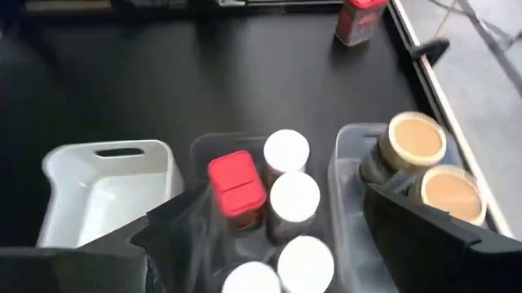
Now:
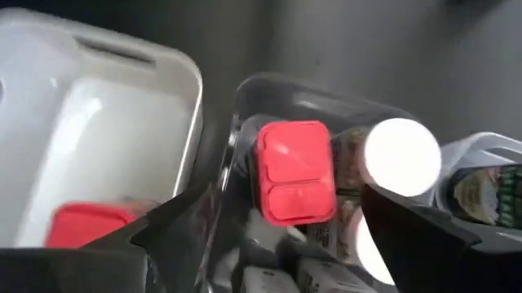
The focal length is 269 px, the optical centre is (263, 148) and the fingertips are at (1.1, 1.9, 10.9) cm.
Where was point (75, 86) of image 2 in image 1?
[95, 185]
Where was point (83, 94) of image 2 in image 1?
[100, 190]
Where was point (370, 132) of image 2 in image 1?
[265, 143]
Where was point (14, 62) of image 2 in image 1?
[61, 175]
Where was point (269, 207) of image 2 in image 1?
[224, 206]
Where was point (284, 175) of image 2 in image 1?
[228, 185]
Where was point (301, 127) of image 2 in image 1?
[232, 156]
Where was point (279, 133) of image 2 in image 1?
[220, 163]
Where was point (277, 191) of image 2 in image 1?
[226, 195]
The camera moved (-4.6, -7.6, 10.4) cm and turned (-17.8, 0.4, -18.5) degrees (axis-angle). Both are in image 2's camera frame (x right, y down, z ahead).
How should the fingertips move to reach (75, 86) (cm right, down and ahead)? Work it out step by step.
In image 1: (95, 185)
Lens distortion: small
With the camera's turn undone = (95, 185) rotated by (17.8, -0.4, 18.5) degrees = (97, 44)
Parallax in y = 44 − 86 = -42 px
Pixels from centre = 44 − 148 = -104 px
Depth = (focal length × move down − pixels from centre × move ahead) ÷ parallax = (269 × (-7.6) − (-104) × 10.4) ÷ (-42) = (-2044.4 − (-1081.6)) ÷ (-42) = -962.8 ÷ (-42) = 22.9 cm
Right of the camera ≈ -16.2 cm
Down from the camera ≈ -5.4 cm
From the fingertips = (right, down, depth) − fingertips = (-16.2, -5.4, 22.9) − (1.1, 1.9, 10.9) = (-17.3, -7.3, 12.0) cm
Between the fingers? no
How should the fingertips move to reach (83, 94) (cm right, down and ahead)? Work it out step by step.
In image 1: (100, 190)
Lens distortion: small
With the camera's turn undone = (100, 190) rotated by (17.8, -0.4, 18.5) degrees = (101, 51)
Parallax in y = 51 − 94 = -43 px
Pixels from centre = 51 − 148 = -97 px
Depth = (focal length × move down − pixels from centre × move ahead) ÷ parallax = (269 × (-7.6) − (-97) × 10.4) ÷ (-43) = (-2044.4 − (-1008.8)) ÷ (-43) = -1035.6 ÷ (-43) = 24.1 cm
Right of the camera ≈ -16.4 cm
Down from the camera ≈ -4.9 cm
From the fingertips = (right, down, depth) − fingertips = (-16.4, -4.9, 24.1) − (1.1, 1.9, 10.9) = (-17.5, -6.8, 13.2) cm
Between the fingers? no
